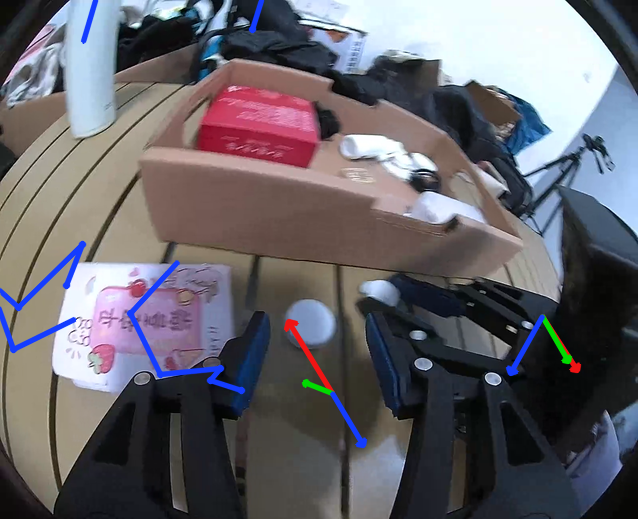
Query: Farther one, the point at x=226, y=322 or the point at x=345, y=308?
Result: The point at x=345, y=308.
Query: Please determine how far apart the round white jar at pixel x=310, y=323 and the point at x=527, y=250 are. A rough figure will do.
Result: Roughly 20 inches.
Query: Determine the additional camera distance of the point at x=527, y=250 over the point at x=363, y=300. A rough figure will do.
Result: Roughly 9 inches.
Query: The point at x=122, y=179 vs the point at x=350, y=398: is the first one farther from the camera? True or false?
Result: True.
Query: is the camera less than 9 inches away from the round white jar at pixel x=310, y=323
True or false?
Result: True.
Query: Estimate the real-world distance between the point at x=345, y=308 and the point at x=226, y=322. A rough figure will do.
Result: Roughly 3 inches.
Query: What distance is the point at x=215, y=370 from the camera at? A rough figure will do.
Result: Roughly 3 inches.
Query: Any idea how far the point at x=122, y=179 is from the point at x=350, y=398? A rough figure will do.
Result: Roughly 9 inches.
